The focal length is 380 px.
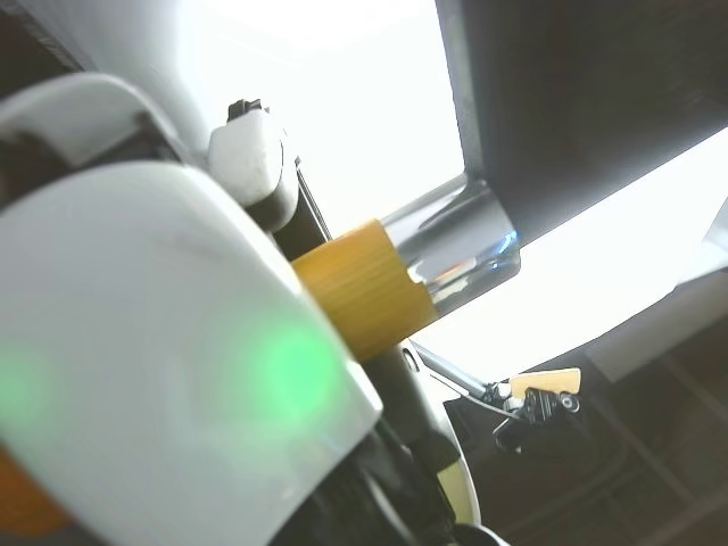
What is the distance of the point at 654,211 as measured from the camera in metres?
0.485

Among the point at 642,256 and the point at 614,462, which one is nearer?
the point at 642,256

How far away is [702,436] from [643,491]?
1.340 ft

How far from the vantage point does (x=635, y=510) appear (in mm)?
1836

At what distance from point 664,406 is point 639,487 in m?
0.441

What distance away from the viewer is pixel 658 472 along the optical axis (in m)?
1.860

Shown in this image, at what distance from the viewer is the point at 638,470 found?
190.1 centimetres

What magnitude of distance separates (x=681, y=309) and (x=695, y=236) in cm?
168.4

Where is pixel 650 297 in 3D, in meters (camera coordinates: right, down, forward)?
(0.504, -0.016, 0.682)

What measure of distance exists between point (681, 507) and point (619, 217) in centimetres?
204.6

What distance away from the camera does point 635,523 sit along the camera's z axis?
71.20 inches

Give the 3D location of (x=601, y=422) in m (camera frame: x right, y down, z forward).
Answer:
(1.232, 0.646, 2.045)

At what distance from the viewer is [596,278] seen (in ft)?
1.819

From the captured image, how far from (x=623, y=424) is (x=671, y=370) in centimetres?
39.0

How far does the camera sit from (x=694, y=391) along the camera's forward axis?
1910mm

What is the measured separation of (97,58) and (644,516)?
247.6 cm

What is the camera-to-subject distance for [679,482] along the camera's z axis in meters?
1.805

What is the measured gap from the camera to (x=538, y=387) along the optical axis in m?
0.368

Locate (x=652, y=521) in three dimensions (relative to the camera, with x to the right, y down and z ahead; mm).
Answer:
(1341, 1057, 1785)
